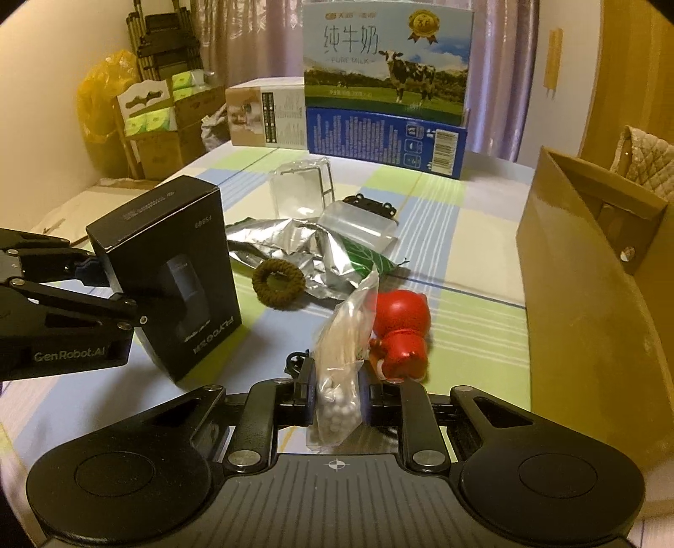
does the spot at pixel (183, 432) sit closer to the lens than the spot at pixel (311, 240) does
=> yep
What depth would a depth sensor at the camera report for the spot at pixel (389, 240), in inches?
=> 12.7
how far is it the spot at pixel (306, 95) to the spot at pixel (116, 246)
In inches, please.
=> 18.4
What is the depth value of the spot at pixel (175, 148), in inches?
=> 40.2
